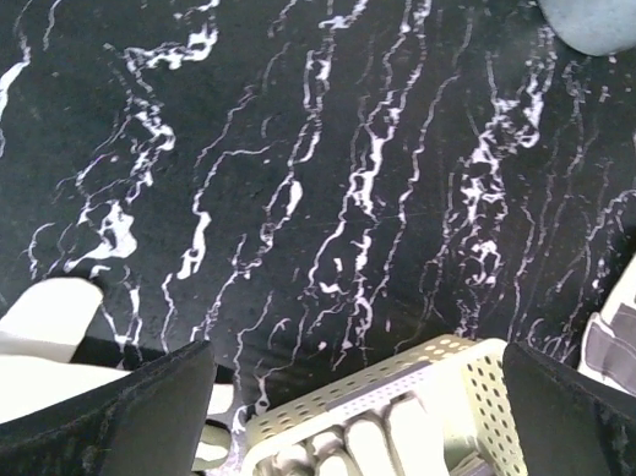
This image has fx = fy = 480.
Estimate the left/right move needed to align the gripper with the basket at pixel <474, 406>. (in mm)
right by 103 mm
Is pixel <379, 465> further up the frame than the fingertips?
no
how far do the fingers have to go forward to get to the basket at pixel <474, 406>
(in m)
approx. 0.119 m
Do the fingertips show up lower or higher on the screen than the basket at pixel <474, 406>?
higher
